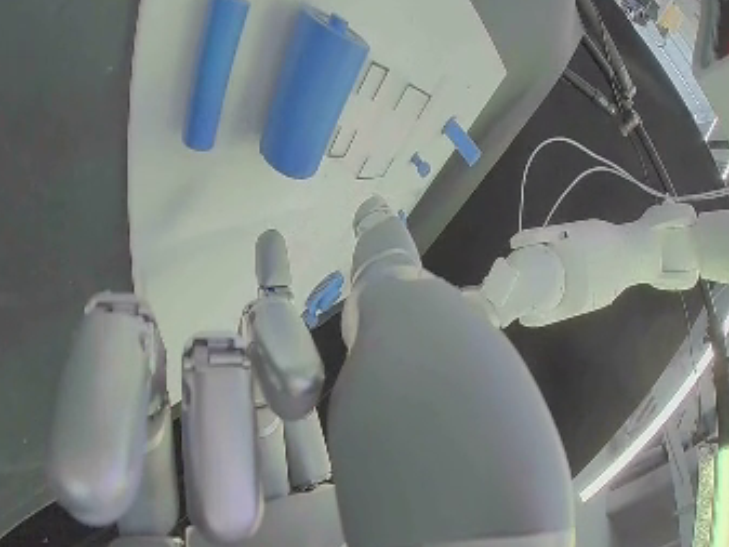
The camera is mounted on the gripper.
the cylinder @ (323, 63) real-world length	65 millimetres
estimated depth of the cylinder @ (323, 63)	103 millimetres
